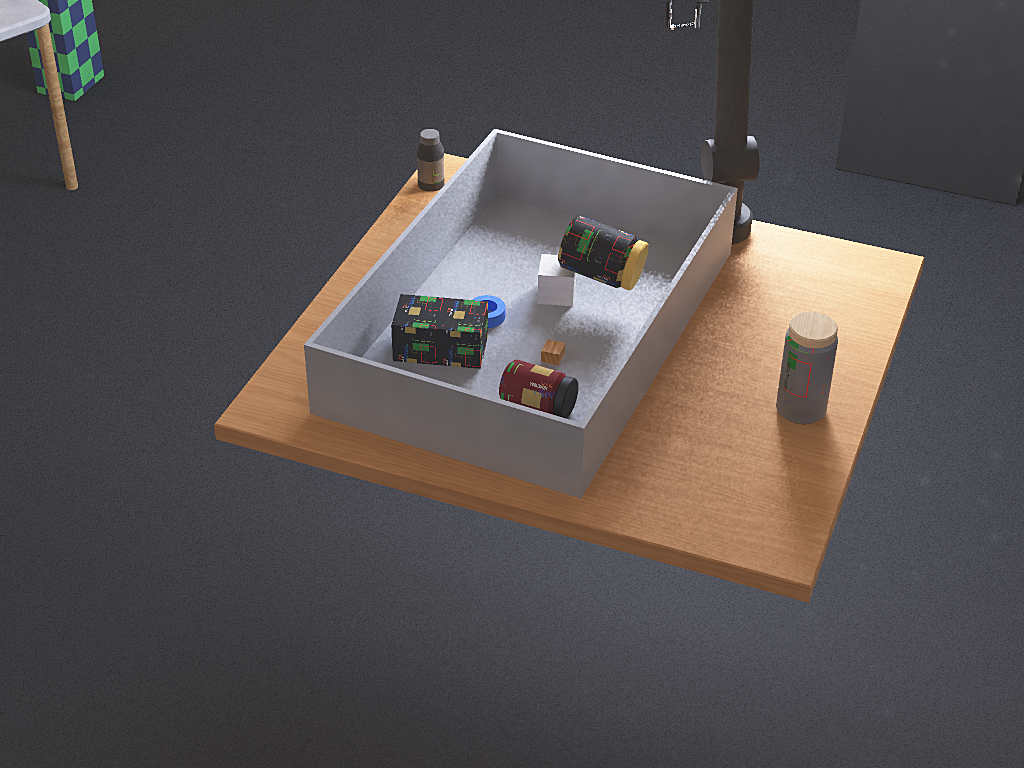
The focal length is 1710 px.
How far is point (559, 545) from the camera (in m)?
3.165
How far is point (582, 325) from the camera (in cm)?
247.9
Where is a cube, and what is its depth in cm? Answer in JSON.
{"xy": [555, 282], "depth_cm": 249.0}
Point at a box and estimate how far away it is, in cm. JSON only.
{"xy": [440, 331], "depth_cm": 236.6}
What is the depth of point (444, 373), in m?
2.392
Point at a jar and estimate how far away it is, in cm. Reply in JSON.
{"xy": [539, 388], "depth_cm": 228.4}
